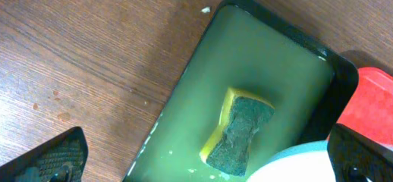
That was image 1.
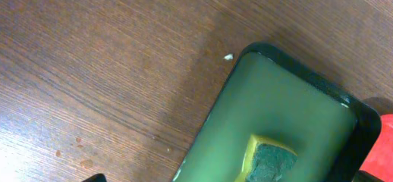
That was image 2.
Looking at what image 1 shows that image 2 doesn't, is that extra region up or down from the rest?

down

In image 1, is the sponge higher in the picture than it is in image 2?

yes

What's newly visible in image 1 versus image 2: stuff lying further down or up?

down

